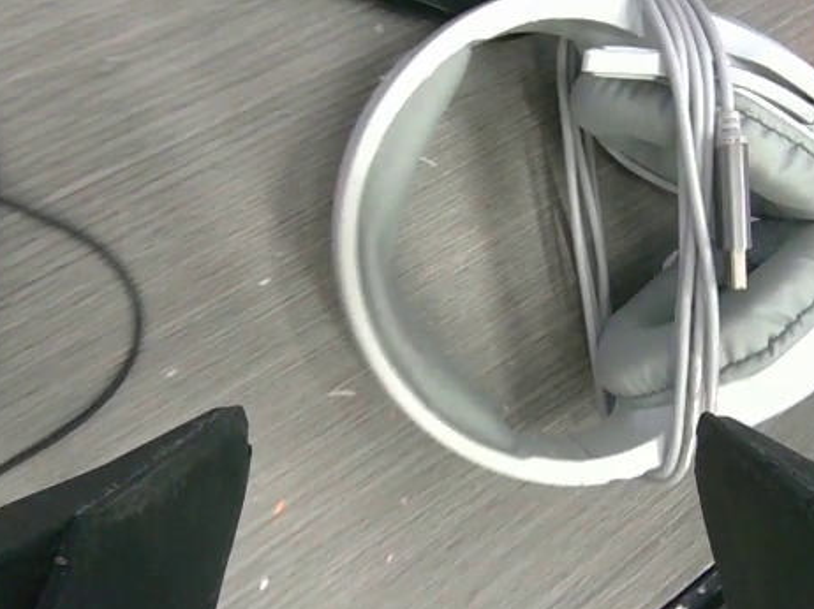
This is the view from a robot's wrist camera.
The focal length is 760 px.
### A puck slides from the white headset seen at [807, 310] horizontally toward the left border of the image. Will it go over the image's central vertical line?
yes

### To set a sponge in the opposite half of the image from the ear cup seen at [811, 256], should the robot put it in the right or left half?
left

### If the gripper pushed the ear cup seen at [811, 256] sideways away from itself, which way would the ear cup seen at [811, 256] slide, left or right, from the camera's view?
right

